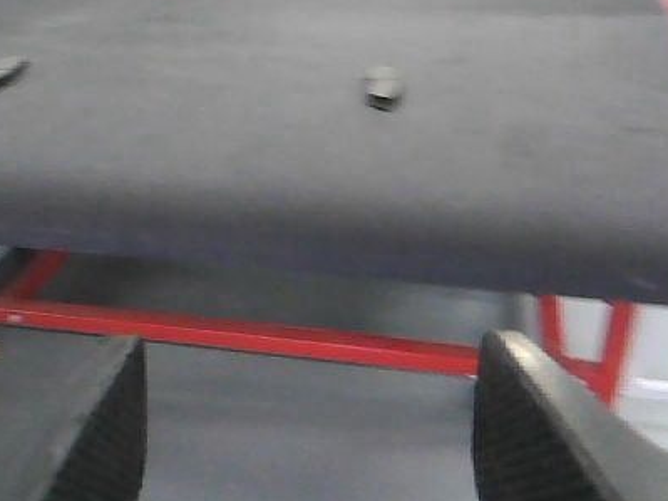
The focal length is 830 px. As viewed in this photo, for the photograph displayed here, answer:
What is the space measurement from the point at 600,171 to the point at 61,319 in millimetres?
1272

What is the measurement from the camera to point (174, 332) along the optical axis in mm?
1692

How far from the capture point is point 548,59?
105.2 cm

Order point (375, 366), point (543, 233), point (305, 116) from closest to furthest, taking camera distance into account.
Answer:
point (543, 233), point (305, 116), point (375, 366)

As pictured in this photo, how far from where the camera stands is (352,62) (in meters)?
1.045

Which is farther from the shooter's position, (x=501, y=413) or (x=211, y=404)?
(x=211, y=404)

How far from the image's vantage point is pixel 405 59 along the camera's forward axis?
3.463 feet

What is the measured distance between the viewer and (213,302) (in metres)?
1.951

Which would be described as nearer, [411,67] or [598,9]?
[411,67]

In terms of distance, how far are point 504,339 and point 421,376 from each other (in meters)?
1.351

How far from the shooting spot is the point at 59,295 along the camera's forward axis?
198.6 centimetres

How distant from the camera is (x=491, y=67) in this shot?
1030 millimetres

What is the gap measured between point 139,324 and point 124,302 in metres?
0.275

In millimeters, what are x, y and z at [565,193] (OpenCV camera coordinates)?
(212, -53, 765)

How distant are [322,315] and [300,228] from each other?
115.0 centimetres

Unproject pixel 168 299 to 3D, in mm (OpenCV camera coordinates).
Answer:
(-394, 115, 1967)

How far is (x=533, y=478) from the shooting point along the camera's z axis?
10.0cm

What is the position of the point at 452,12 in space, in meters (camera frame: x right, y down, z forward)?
(0.179, -0.359, 1.232)

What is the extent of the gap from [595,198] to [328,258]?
0.815 ft

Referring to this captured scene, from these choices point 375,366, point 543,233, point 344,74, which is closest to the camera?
point 543,233

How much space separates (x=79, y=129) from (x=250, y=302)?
109.4cm

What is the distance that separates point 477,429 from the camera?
0.419 feet

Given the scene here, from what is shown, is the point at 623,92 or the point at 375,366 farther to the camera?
the point at 375,366
